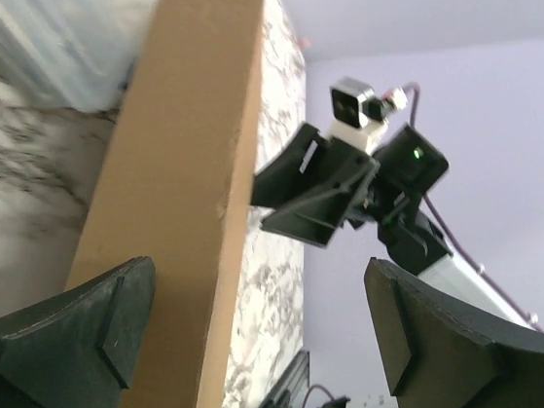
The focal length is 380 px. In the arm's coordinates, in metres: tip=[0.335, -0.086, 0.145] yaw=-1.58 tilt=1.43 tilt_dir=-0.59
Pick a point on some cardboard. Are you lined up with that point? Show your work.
Cardboard: pixel (170, 204)
Where the gripper would land if lowered vertically: (178, 266)
Offset right in the image ≈ 0.009 m, after correcting for the viewing angle (in raw pixels, the point is left of the landing spot)
Offset up in the image ≈ 0.027 m
Image right, in the arm's axes = (cos(yaw), sin(yaw)) = (cos(-1.58), sin(-1.58)) = (-0.009, -1.000)
Image up, in the arm's axes = (-sin(yaw), cos(yaw)) = (1.000, -0.009)
Move = offset right * image right + offset up * image up = 0.009 * (-0.009, -1.000) + 0.027 * (1.000, -0.009) = (0.027, -0.009) m
Goal = tip + move = (0.335, -0.086) + (0.027, -0.009) = (0.362, -0.095) m
Length of the move = sqrt(0.027^2 + (-0.009)^2) = 0.028 m
Lined up (within 0.02 m)? 0.028 >= 0.02, so no
